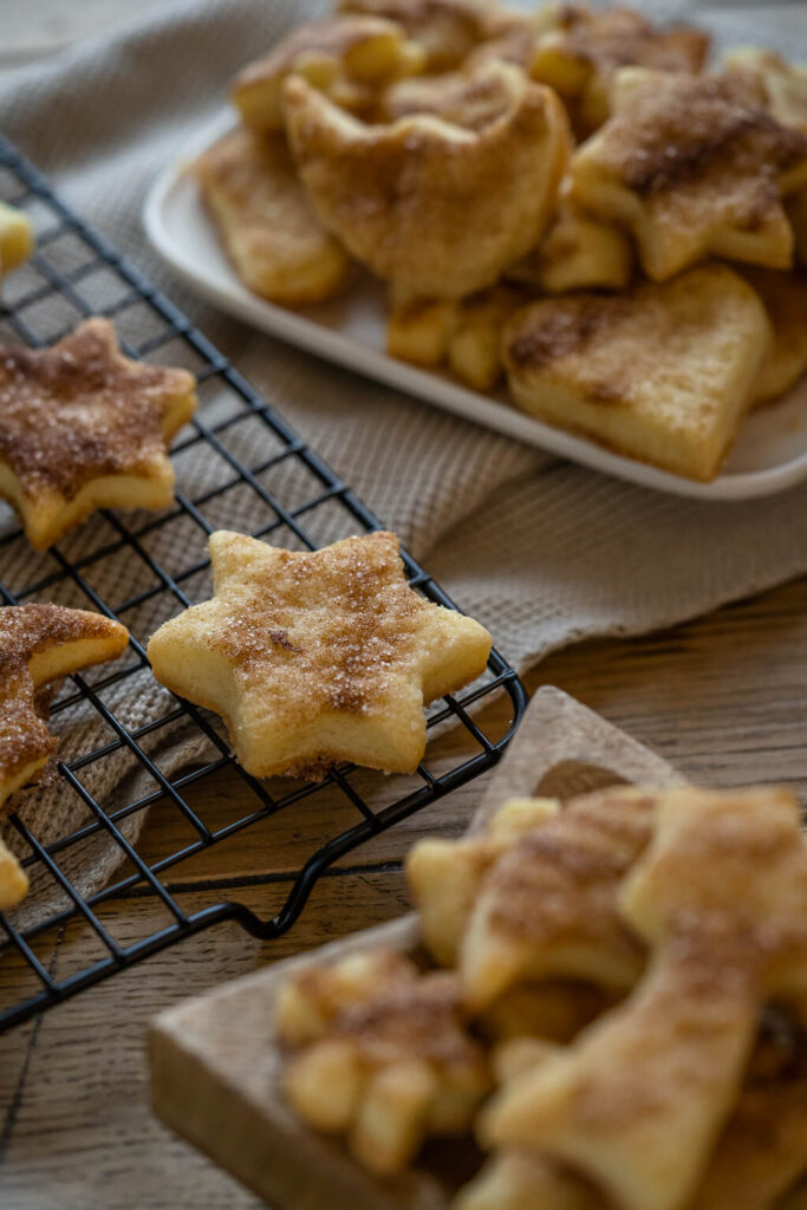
The distance between the camera and the star-shaped cookie at (318, 655) comes out to 38.7 cm.
The depth offset of point (371, 460) relative to point (466, 910) is 15.1 cm.
Looking at point (23, 812) and point (511, 488), the one further back is point (511, 488).
The vector from point (466, 910) to the star-shaped cookie at (318, 655) has a length of 7.6 cm.
From point (371, 460) to point (23, 812) it is 12.9 cm.
